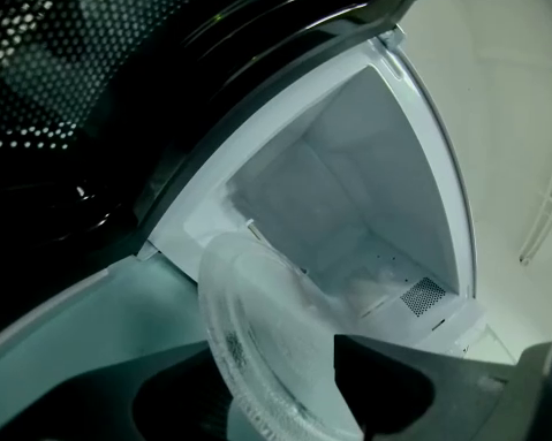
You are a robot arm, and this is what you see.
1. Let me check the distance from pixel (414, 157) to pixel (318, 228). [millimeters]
approx. 287 mm
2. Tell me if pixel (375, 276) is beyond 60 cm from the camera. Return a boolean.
false
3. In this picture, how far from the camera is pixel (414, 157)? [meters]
approx. 0.121 m
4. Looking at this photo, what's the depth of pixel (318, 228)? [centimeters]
approx. 39.7 cm
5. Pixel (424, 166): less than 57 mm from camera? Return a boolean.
false
